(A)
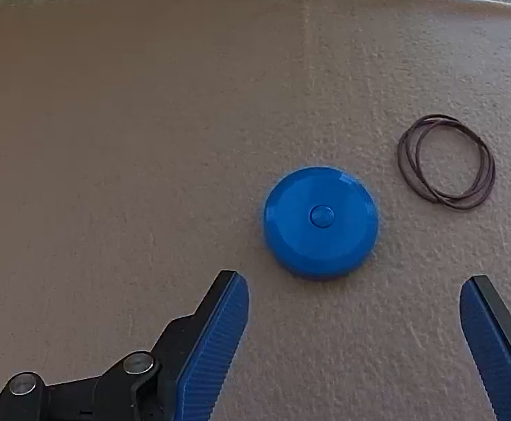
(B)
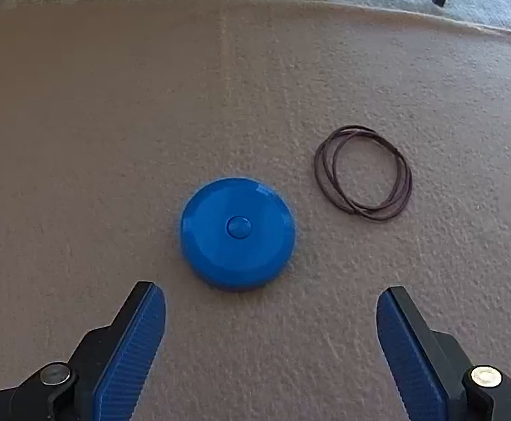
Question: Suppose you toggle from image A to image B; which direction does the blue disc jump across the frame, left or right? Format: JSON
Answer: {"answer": "left"}

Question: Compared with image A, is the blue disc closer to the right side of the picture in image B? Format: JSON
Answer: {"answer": "no"}

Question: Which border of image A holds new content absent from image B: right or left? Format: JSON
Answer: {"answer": "left"}

